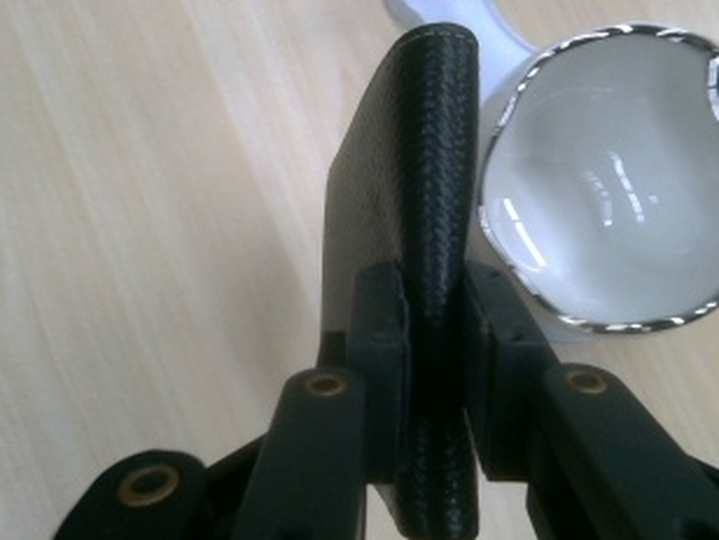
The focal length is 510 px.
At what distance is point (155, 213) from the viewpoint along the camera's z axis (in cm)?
25.5

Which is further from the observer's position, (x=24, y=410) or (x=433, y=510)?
(x=24, y=410)

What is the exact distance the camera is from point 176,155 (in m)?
0.262

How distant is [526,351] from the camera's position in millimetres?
73

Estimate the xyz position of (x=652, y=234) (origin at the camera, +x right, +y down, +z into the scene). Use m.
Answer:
(0.154, -0.018, 0.259)

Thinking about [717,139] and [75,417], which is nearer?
[717,139]

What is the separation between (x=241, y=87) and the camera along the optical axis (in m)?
0.274

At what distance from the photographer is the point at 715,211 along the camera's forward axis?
22.6 cm

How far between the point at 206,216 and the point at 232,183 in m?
0.022

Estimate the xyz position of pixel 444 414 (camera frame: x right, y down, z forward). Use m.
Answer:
(0.015, 0.026, 0.089)

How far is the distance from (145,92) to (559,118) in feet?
0.705

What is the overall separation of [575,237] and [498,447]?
24.6cm

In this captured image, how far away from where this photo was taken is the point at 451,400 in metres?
0.090

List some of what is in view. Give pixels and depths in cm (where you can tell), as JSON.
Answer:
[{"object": "wallet", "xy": [412, 139]}, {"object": "white bowl", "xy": [633, 188], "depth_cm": 26.2}]

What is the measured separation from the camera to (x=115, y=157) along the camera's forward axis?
0.840 ft

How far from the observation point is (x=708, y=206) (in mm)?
229

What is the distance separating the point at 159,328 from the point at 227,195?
0.242 ft

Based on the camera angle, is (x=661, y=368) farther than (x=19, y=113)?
Yes
